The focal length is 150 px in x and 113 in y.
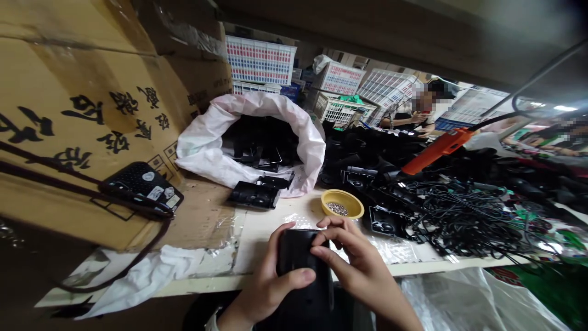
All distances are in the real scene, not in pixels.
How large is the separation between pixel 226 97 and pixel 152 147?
198 mm

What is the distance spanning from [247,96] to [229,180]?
10.63 inches

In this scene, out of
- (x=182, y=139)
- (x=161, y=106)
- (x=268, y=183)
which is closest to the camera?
(x=161, y=106)

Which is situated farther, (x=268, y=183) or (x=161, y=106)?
(x=268, y=183)

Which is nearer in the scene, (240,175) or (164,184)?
(164,184)

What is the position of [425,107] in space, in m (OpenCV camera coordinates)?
(1.052, -0.592, 1.149)

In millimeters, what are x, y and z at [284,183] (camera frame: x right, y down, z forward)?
(-25, 77, 430)

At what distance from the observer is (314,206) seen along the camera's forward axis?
39.7 cm

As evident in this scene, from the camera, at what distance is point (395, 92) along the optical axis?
1.604 meters

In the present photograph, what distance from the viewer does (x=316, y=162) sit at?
0.393 meters

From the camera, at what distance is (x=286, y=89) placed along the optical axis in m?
2.903

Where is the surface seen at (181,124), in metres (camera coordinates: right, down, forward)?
(-0.276, -0.128, 0.358)

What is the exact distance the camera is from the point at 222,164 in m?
0.363

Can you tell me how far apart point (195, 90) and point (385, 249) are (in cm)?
70.8

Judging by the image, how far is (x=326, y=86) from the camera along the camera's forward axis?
2.118 metres

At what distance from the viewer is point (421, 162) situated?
0.354 m

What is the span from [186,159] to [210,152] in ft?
0.184

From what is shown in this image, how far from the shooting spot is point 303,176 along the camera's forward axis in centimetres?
46.9

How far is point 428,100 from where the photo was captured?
1.148 meters

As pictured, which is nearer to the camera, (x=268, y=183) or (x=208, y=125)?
(x=208, y=125)

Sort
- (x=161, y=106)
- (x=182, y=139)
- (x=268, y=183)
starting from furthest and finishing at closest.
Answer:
1. (x=268, y=183)
2. (x=182, y=139)
3. (x=161, y=106)

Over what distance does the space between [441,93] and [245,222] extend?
1791 millimetres

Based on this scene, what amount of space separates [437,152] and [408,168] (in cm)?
7.7
